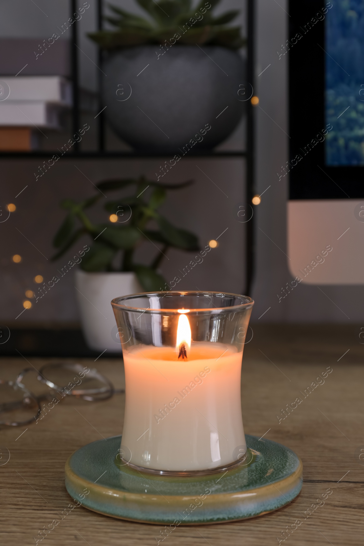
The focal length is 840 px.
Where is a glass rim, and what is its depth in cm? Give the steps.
Location: (182, 292)
Endpoints: (111, 302), (254, 302)
Apparent span = 254 - 111 = 143 px
Real span ≈ 8.4 cm
Depth = focal length × real span / apparent span = 840 × 8.4 / 143 = 49.3 cm
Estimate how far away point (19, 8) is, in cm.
100.7
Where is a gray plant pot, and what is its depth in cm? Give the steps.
Location: (174, 96)
Endpoints: (104, 98), (246, 95)
Apparent span = √((246 - 104)² + (98 - 95)²) = 142 px
Real span ≈ 14.2 cm
Depth = focal length × real span / apparent span = 840 × 14.2 / 142 = 84.0 cm
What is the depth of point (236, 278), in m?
1.003
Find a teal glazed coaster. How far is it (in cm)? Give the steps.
Location: (185, 492)
Endpoints: (65, 486), (301, 486)
Apparent span = 301 - 65 = 236 px
Real span ≈ 13.3 cm
Depth = focal length × real span / apparent span = 840 × 13.3 / 236 = 47.3 cm
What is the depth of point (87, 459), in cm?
50.2
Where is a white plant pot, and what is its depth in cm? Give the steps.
Location: (101, 306)
Endpoints: (97, 350), (105, 273)
Apparent span = √((105 - 97)² + (350 - 273)²) = 77 px
Real span ≈ 7.6 cm
Depth = focal length × real span / apparent span = 840 × 7.6 / 77 = 82.9 cm
